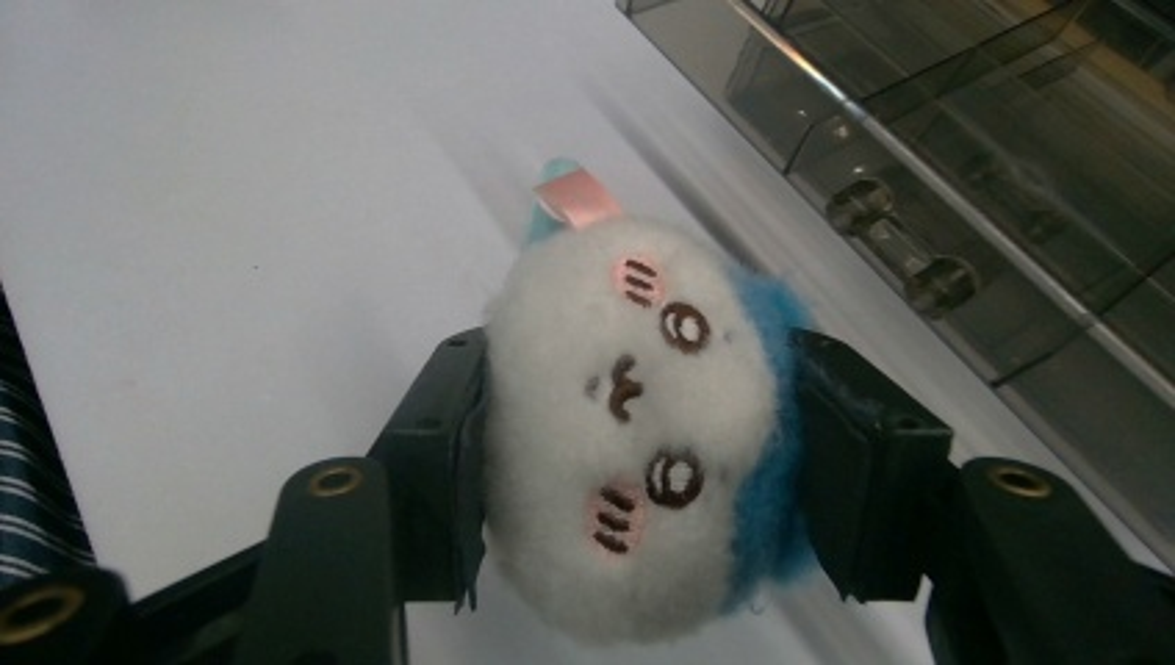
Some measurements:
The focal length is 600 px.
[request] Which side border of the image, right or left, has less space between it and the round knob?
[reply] right
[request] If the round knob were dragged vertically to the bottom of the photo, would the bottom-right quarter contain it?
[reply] yes
